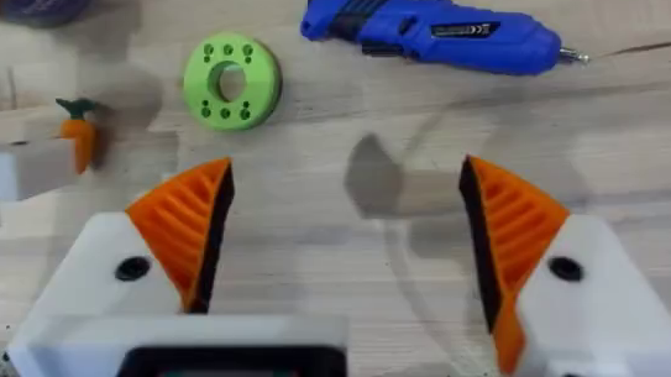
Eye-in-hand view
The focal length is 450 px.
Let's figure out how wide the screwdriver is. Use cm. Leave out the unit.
4.9
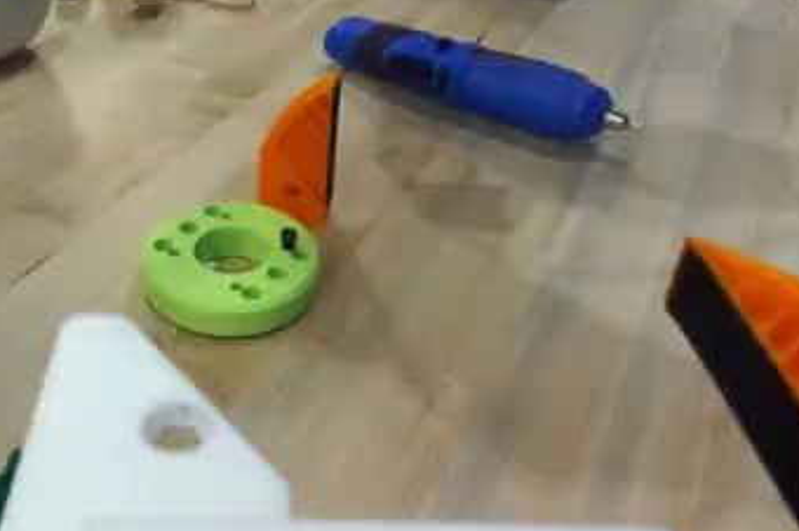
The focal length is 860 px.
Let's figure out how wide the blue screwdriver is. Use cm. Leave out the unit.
4.3
